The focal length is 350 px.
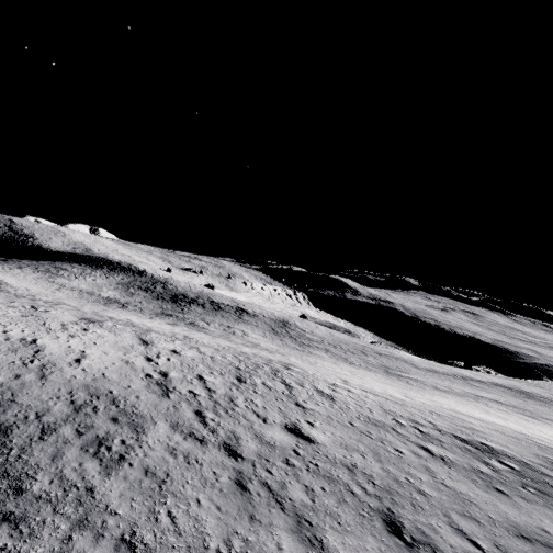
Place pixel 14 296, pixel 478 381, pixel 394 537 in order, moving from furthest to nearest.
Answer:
pixel 478 381, pixel 14 296, pixel 394 537

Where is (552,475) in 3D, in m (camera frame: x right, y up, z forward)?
(11.56, -8.33, 14.62)

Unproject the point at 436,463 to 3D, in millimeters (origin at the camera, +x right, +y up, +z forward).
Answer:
(6024, -7021, 13316)

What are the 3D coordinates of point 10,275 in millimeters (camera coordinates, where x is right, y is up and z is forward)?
(-40133, 65, 55421)

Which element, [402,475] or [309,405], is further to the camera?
[309,405]

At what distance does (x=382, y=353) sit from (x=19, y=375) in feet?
178

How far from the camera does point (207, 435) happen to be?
11874 mm

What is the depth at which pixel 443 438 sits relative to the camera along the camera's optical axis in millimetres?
16290

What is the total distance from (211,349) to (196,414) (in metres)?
11.3

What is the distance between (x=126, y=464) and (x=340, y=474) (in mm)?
6206

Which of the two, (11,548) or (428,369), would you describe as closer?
(11,548)

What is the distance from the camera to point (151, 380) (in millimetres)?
15321

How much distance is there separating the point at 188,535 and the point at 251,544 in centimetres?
136

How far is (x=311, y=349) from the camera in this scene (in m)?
50.6

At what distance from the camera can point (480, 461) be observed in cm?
1446

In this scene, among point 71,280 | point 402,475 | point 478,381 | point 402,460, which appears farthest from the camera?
point 71,280

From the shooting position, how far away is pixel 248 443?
11.9 meters

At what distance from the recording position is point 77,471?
29.8ft

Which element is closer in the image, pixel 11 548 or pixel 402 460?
pixel 11 548

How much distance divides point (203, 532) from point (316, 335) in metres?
56.6

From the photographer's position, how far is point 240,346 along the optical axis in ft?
121

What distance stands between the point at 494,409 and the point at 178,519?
33586 millimetres

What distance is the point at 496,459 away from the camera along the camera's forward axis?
49.6ft
